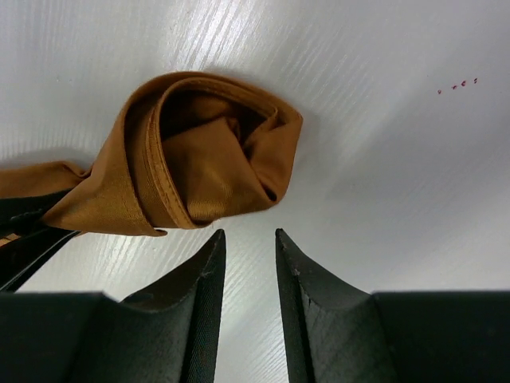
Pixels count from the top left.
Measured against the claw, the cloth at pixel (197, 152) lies left.
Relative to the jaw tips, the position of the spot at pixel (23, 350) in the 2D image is lower.
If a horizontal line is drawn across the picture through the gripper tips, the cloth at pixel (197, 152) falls above it.
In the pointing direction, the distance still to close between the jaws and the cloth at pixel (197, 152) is 2.1 cm.
